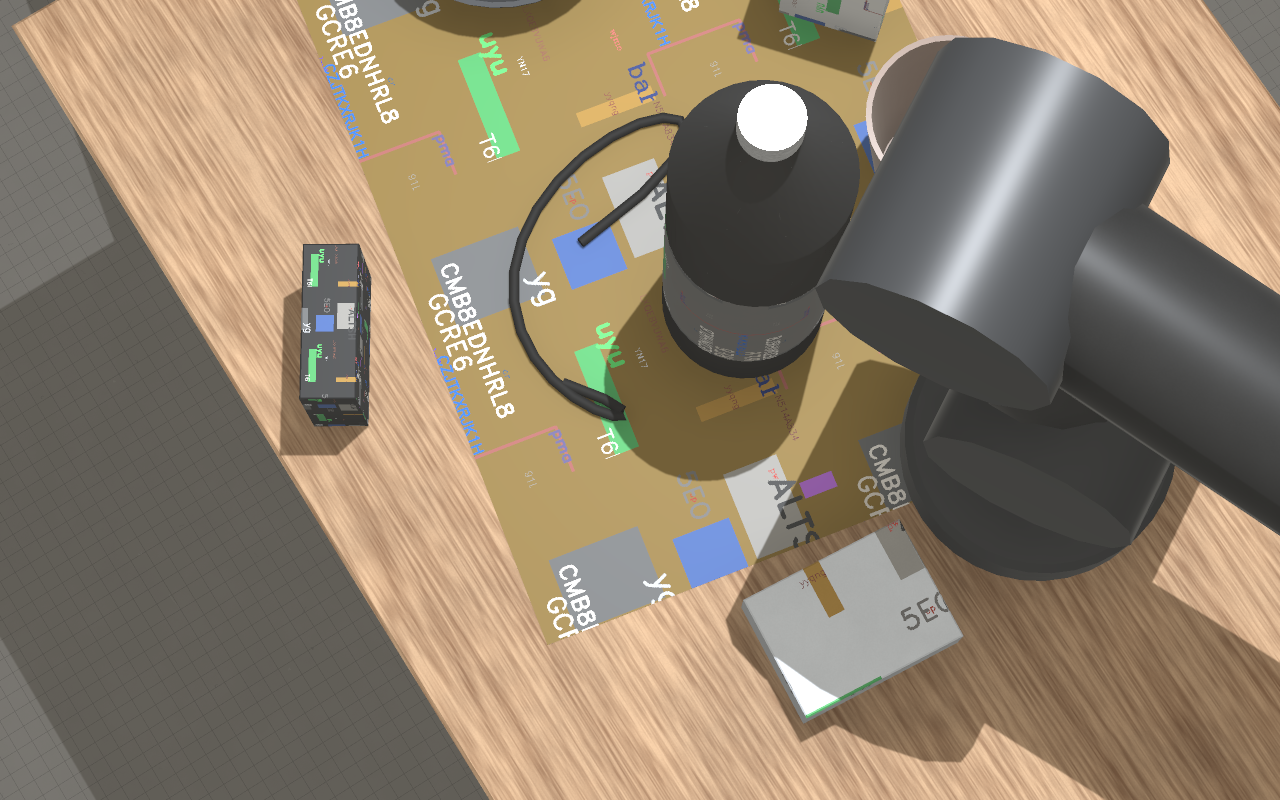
What's the distance from my viewpoint to the bottle near <753, 224> in m? Use a full sentence.
=> The camera is separated from the bottle near <753, 224> by 1.22 m.
How far back from the lens is the box near <335, 335> in m? Use a full sentence.
=> The box near <335, 335> appears at a camera distance of 1.40 m.
Could you tell me how far apart point <1082, 64> and point <566, 154> really are in m? Tell me briefly.
=> Straight-line distance, point <1082, 64> to point <566, 154>: 0.29 m.
how far between point <850, 47> and the box near <335, 335>
Use m. Use a full sentence.
=> A string stretched from point <850, 47> to the box near <335, 335> would measure 0.33 m.
How far is it from point <627, 146> over to the bottle near <753, 224> in m? Use a full sentence.
=> The estimated distance from the bottle near <753, 224> to point <627, 146> is 0.29 m.
Say the depth of point <623, 249>. Use m. Use a full sentence.
=> The z-distance from the camera to point <623, 249> is 1.48 m.
